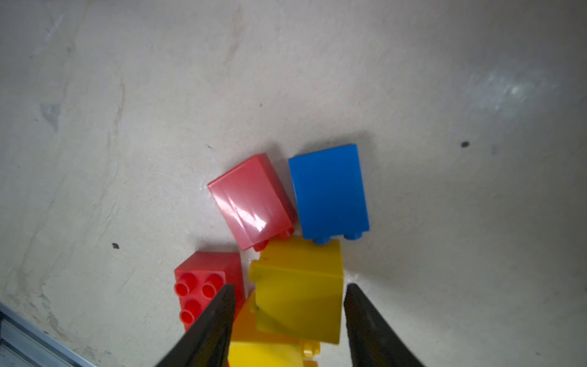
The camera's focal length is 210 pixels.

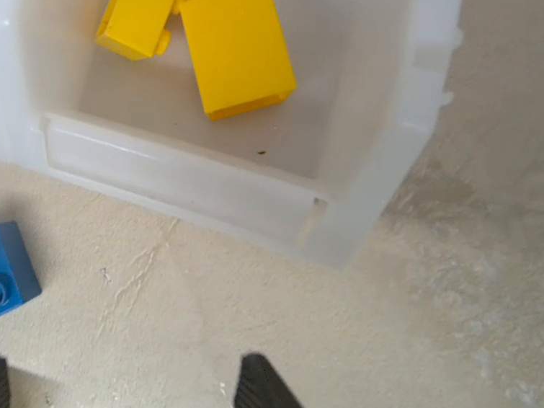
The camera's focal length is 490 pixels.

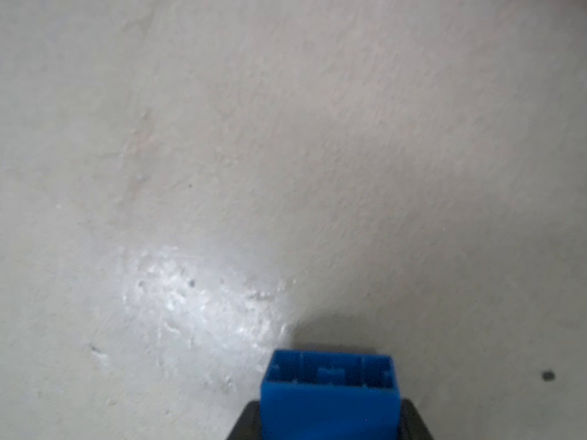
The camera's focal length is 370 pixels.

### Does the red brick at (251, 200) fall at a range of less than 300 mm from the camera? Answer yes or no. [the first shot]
Yes

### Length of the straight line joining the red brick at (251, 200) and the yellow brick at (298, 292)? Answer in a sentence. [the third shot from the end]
The 3D distance between the red brick at (251, 200) and the yellow brick at (298, 292) comes to 47 mm.

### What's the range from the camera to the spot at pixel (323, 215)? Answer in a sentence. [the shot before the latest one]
The distance from the camera to the spot at pixel (323, 215) is 161 mm.

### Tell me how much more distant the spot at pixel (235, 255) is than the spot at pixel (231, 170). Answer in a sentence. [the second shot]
The depth of the spot at pixel (235, 255) exceeds that of the spot at pixel (231, 170) by 46 mm.

